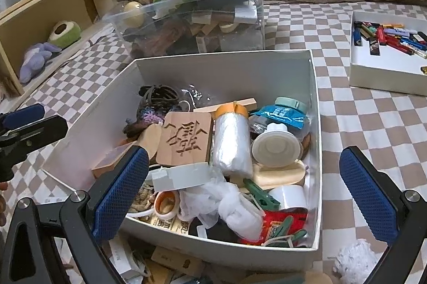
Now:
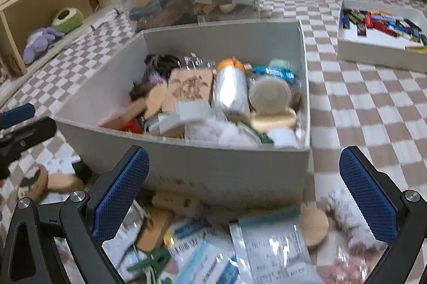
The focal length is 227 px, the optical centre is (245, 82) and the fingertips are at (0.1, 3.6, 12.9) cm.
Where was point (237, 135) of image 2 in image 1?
[237, 203]
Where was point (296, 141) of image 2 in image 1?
[304, 199]
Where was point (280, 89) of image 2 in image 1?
[287, 143]
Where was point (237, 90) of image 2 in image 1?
[238, 145]
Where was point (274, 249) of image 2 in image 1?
out of view
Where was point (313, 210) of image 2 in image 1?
[318, 275]
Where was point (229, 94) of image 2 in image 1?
[230, 151]
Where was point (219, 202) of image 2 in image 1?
[221, 265]
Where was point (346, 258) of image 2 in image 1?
out of view
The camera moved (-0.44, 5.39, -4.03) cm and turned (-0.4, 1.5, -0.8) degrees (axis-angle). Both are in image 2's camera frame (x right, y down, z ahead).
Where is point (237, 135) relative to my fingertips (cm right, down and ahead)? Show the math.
Match in image 1: (237, 203)
Lens distortion: too large to triangulate
Depth: about 21.8 cm
Right of the camera = (x - centre x) * depth / focal length = (237 - 245) * 21.8 / 227 = -0.8 cm
Down from the camera = (y - centre y) * depth / focal length = (135 - 82) * 21.8 / 227 = 5.1 cm
Offset = (right, down, depth) - fingertips = (-0.8, 5.1, 21.8) - (0.1, 3.6, 12.9) = (-0.9, 1.5, 8.9) cm
Would the fingertips close on that exact spot? no
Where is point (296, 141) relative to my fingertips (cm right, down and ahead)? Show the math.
Match in image 1: (304, 199)
Lens distortion: too large to triangulate
Depth: about 24.5 cm
Right of the camera: about 5.7 cm
Down from the camera: about 6.7 cm
Offset = (right, down, depth) - fingertips = (5.7, 6.7, 24.5) - (0.1, 3.6, 12.9) = (5.6, 3.1, 11.6) cm
Would the fingertips close on that exact spot? no
